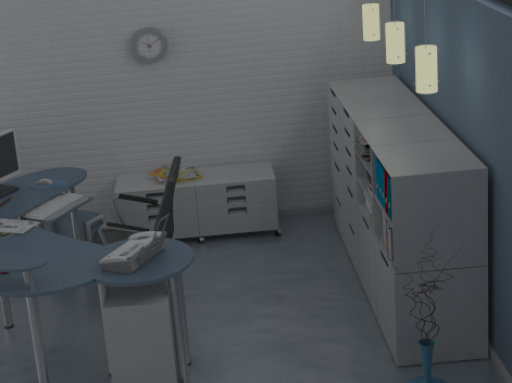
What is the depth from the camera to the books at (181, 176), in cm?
751.5
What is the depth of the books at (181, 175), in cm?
752.9
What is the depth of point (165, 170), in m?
7.508
